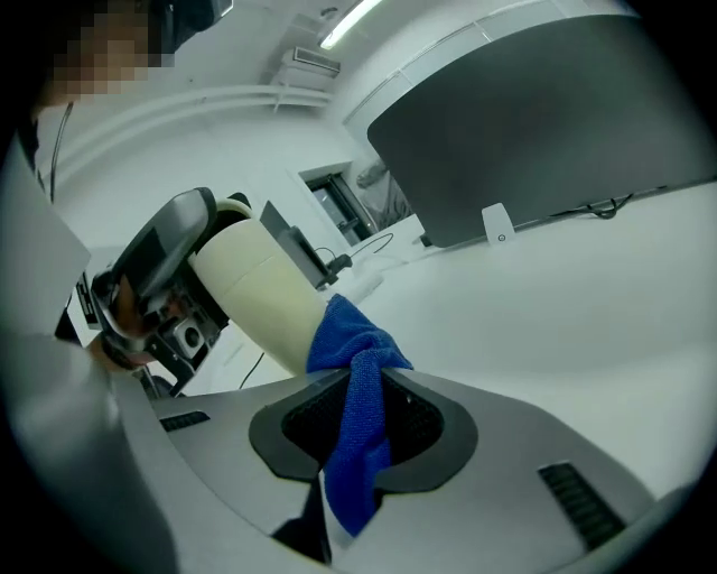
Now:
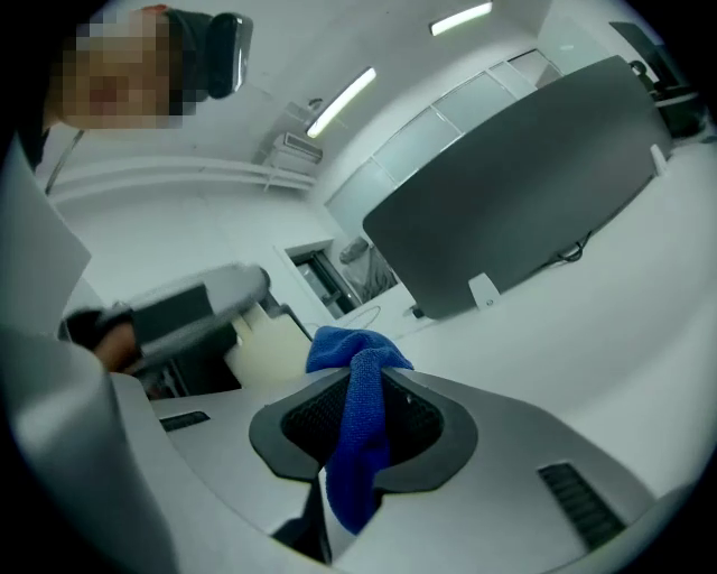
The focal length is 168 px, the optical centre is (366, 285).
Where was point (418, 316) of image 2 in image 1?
[426, 245]
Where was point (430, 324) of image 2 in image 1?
[437, 252]
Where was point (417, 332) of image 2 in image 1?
[422, 260]
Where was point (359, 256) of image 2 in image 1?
[377, 179]
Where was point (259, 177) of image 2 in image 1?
[267, 98]
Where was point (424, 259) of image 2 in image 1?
[434, 178]
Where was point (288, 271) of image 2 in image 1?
[302, 196]
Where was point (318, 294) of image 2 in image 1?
[335, 220]
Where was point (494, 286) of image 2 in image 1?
[510, 220]
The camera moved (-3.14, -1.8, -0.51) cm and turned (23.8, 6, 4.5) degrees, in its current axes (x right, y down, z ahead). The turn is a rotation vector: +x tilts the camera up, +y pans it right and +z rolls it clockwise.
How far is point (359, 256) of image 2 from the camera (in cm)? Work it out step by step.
Match in image 1: (377, 179)
Lens distortion: too large to triangulate
Depth ≈ 147.2 cm
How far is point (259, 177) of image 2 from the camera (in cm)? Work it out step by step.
Match in image 1: (267, 98)
Lens distortion: too large to triangulate
Depth ≈ 180.2 cm
